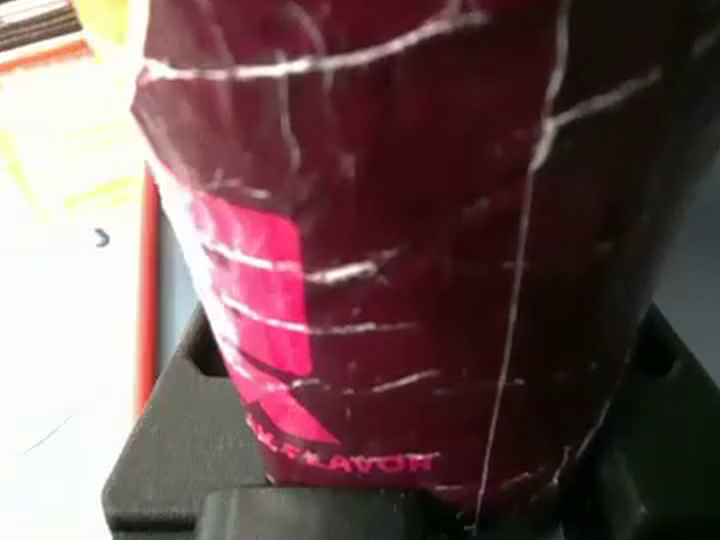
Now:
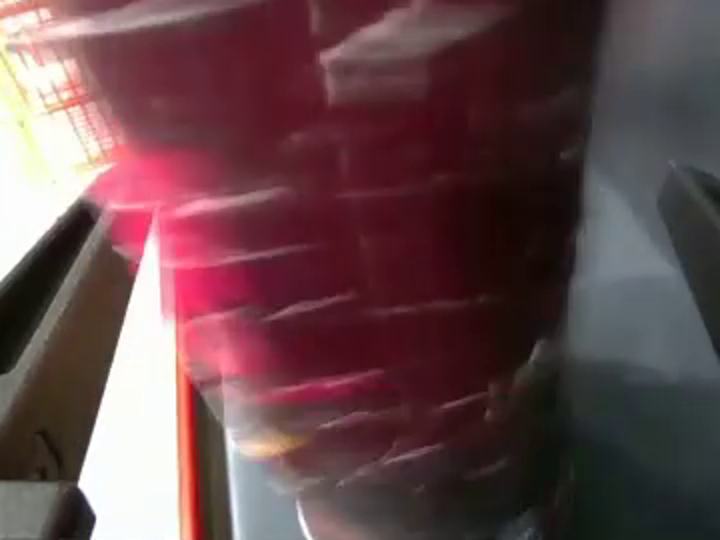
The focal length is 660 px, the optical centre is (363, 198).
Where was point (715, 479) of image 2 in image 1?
out of view
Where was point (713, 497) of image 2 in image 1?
out of view
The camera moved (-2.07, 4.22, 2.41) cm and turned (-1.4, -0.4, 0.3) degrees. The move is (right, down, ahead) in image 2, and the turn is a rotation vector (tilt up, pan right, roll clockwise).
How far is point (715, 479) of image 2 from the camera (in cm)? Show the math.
Same point in image 1: out of view, so can't triangulate
Depth ≈ 16.1 cm
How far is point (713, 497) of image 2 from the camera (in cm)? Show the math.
Same point in image 1: out of view, so can't triangulate
Depth ≈ 15.8 cm
